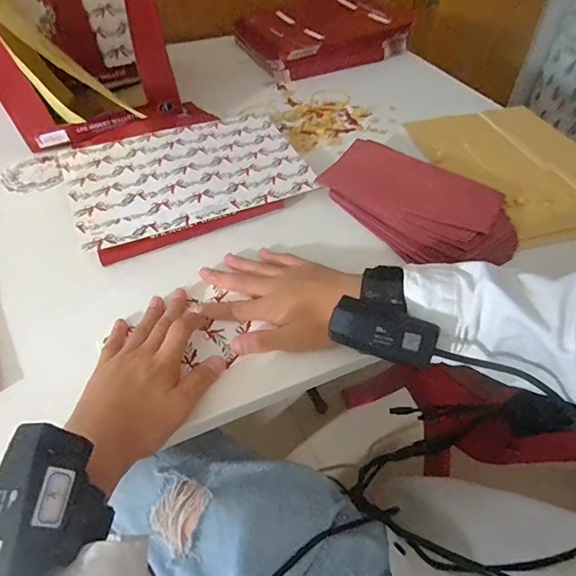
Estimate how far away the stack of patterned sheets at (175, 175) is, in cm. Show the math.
Edge pixels: (73, 218), (307, 163)
Physical span: about 27.5 cm
Apparent span = sqrt((307 - 73)^2 + (218 - 163)^2) = 240 px
Focal length: about 420 px
Depth = focal length * physical span / apparent span = 420 * 27.5 / 240 = 48.1 cm
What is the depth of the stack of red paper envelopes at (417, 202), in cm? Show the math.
Edge pixels: (318, 175), (514, 253)
Physical span: about 22.5 cm
Apparent span = sqrt((514 - 318)^2 + (253 - 175)^2) = 211 px
Depth = focal length * physical span / apparent span = 420 * 22.5 / 211 = 44.8 cm
